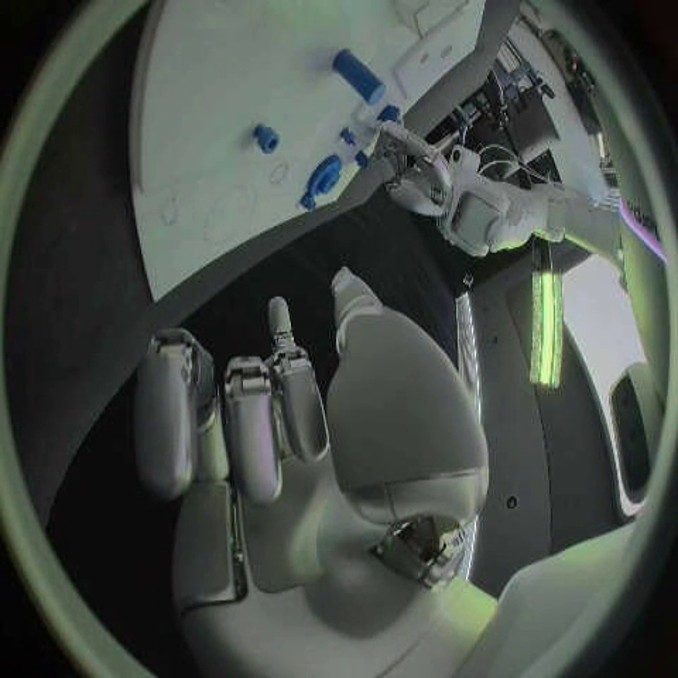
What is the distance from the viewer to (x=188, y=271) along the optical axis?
0.160 m

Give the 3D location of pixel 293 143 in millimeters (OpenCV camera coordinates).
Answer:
(-41, -151, 144)

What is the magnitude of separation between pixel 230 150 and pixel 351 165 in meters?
0.270

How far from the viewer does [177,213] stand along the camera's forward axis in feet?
0.323

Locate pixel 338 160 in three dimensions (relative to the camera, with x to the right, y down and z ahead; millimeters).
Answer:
(4, -202, 225)

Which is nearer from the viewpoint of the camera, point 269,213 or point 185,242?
point 185,242

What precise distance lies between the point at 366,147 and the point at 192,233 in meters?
0.301

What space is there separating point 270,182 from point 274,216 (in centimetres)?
7.0

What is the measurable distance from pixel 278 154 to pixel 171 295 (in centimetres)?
17.2

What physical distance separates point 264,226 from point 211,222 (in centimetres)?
10.5

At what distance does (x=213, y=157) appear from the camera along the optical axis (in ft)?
0.292

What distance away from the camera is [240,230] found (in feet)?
0.641

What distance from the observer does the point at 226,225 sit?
165 millimetres

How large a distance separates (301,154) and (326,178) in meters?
0.075

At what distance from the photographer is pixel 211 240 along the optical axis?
0.526 feet

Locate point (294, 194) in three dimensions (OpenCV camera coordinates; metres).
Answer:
(-0.056, -0.161, 0.232)

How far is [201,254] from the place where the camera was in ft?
0.530

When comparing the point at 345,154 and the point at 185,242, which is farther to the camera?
the point at 345,154

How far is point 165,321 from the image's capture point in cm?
18.9

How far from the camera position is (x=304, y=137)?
0.487 feet
